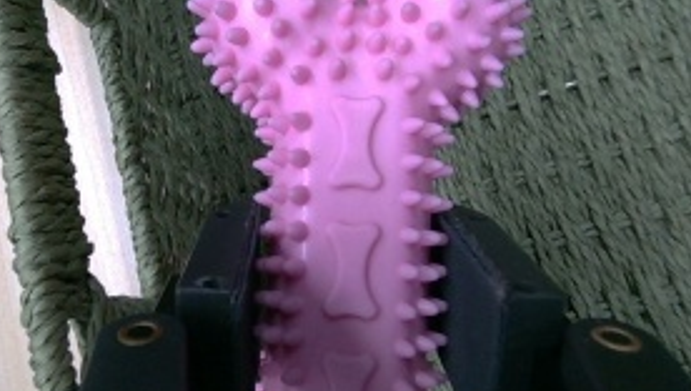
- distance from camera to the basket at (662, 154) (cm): 19.5
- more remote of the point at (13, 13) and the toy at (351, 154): point at (13, 13)
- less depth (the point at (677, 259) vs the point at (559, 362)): point at (559, 362)
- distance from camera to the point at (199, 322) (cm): 6.6
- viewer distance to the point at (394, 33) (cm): 7.5
